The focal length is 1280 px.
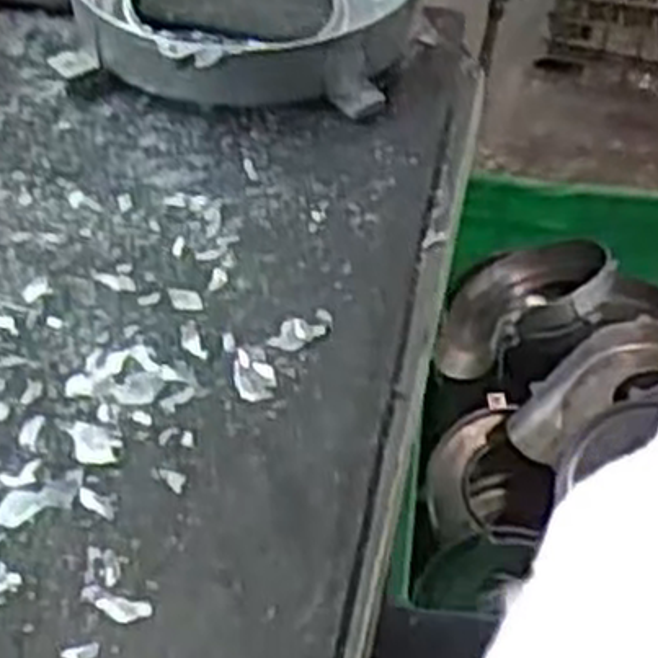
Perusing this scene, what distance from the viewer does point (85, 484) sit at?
1.164ft

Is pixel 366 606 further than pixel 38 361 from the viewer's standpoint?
No

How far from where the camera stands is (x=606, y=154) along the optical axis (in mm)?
1602

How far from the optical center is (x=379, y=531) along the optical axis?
350 millimetres

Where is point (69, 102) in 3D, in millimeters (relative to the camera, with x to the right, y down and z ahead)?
(-94, -83, 482)

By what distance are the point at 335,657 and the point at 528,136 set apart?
133.8 cm

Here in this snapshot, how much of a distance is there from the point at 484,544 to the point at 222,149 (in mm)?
620

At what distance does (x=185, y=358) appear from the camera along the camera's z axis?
39.0cm

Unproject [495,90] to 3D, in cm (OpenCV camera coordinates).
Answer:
(20.6, -29.5, 158.0)

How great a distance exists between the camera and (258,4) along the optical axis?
52.5 centimetres

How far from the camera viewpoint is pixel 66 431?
14.49 inches

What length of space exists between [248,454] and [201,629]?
0.060m

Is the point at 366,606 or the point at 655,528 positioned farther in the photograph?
the point at 366,606

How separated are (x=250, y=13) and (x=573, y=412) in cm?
65.7

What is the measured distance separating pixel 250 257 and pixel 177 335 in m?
0.044

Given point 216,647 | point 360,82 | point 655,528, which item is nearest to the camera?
point 655,528

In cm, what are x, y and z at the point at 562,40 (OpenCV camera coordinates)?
(28.6, -35.4, 155.6)

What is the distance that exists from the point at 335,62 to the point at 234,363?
134 millimetres

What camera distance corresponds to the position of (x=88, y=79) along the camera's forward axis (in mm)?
486

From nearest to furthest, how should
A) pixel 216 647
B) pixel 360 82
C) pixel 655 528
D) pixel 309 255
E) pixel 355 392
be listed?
pixel 655 528
pixel 216 647
pixel 355 392
pixel 309 255
pixel 360 82

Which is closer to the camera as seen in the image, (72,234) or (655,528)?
(655,528)

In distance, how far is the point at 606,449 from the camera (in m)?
1.019

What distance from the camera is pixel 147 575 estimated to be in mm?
332
